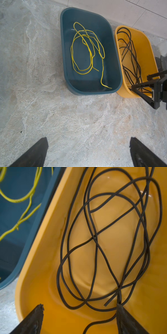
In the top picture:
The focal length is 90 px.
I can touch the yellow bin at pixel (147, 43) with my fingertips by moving 244 mm to the right, 73 mm up and 348 mm forward.
